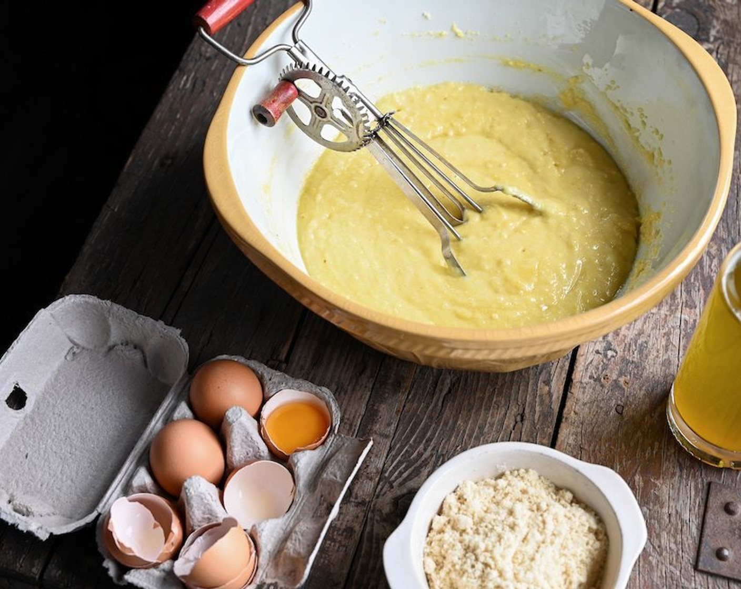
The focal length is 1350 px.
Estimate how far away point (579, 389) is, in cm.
79.7
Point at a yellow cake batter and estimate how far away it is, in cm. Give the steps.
Location: (497, 237)
Edges: (298, 222), (636, 213)
Span in the image = sqrt((636 - 298)^2 + (222 - 213)^2) = 338 px
Physical span: about 20.7 cm
Distance from the camera = focal length * physical span / span in the image = 1350 * 20.7 / 338 = 82.7 cm
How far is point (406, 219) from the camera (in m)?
0.833
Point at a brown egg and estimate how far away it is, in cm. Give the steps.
Location: (185, 454)
Edges: (149, 464), (221, 445)
Span in the image = sqrt((221 - 149)^2 + (464 - 445)^2) = 74 px
Physical span: about 4.1 cm
Distance from the camera = focal length * physical span / span in the image = 1350 * 4.1 / 74 = 74.8 cm
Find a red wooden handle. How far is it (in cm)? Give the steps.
Location: (275, 103)
Edges: (258, 121), (293, 84)
Span in the image = sqrt((293 - 258)^2 + (121 - 84)^2) = 51 px
Physical span: about 3.0 cm
Distance from the camera = focal length * physical span / span in the image = 1350 * 3.0 / 51 = 79.4 cm
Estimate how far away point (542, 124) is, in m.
0.877
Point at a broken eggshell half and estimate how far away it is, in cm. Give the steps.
Location: (142, 530)
Edges: (103, 536), (181, 525)
Span in the image = sqrt((181 - 103)^2 + (536 - 525)^2) = 79 px
Physical span: about 4.3 cm
Distance from the camera = focal length * physical span / span in the image = 1350 * 4.3 / 79 = 73.5 cm
